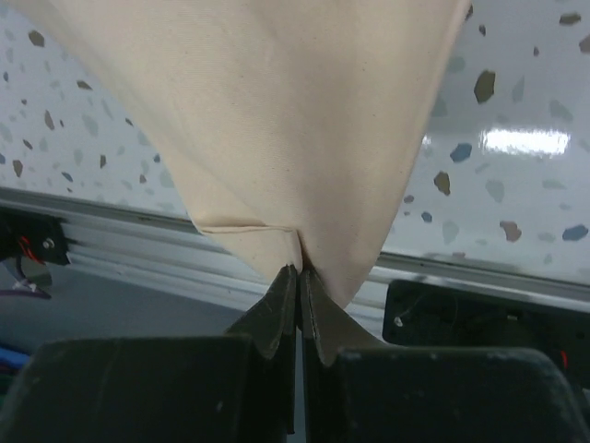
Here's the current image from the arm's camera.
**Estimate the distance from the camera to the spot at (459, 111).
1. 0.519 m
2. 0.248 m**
2.

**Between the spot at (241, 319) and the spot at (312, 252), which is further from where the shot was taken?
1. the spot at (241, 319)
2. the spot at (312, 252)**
2.

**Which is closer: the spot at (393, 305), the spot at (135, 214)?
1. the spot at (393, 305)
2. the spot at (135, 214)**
1.

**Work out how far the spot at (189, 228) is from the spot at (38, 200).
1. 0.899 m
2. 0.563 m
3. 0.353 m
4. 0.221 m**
4.

